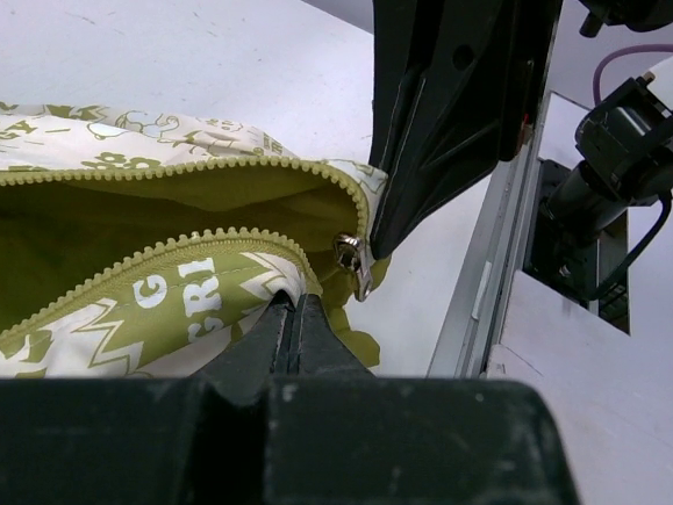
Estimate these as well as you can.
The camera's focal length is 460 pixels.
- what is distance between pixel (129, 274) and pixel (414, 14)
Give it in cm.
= 13.4
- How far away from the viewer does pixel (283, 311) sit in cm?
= 12.5
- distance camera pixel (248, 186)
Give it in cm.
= 15.9
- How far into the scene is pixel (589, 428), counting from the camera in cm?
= 35.0
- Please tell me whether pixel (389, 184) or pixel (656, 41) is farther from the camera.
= pixel (656, 41)
